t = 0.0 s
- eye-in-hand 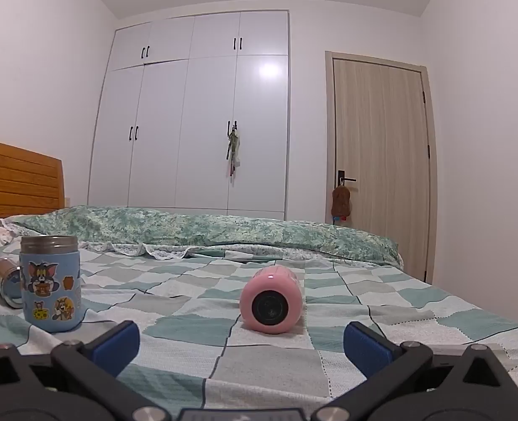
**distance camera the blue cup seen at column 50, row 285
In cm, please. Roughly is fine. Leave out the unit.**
30

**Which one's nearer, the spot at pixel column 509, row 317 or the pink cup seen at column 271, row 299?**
pink cup seen at column 271, row 299

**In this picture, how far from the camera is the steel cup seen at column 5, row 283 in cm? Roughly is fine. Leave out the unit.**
35

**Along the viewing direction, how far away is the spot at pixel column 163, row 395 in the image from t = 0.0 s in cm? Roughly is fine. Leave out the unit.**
20

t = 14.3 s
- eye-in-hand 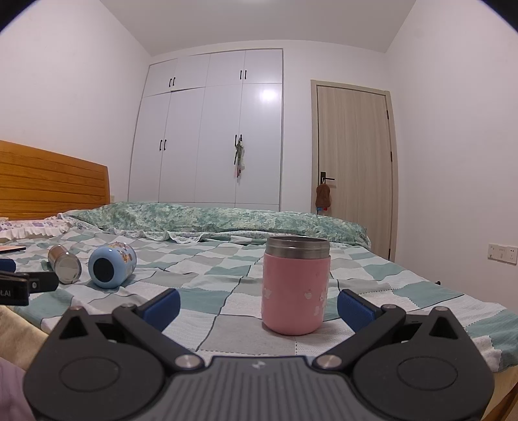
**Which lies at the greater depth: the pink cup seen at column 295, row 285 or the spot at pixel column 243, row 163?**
spot at pixel column 243, row 163

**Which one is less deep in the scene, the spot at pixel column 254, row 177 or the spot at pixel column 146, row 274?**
spot at pixel column 146, row 274

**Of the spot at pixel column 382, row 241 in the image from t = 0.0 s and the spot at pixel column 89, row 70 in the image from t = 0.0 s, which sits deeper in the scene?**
spot at pixel column 89, row 70 in the image from t = 0.0 s

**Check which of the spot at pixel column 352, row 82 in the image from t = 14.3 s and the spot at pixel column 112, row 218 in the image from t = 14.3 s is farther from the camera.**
spot at pixel column 352, row 82 in the image from t = 14.3 s

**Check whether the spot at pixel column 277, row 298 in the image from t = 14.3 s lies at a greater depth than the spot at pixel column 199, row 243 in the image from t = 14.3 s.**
No.

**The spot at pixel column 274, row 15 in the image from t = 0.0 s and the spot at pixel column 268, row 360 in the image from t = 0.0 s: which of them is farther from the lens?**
spot at pixel column 274, row 15 in the image from t = 0.0 s

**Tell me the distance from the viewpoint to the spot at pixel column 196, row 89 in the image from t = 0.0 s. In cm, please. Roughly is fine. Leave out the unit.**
252

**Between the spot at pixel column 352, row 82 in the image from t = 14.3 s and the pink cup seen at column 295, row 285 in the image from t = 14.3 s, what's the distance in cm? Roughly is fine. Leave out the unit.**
280

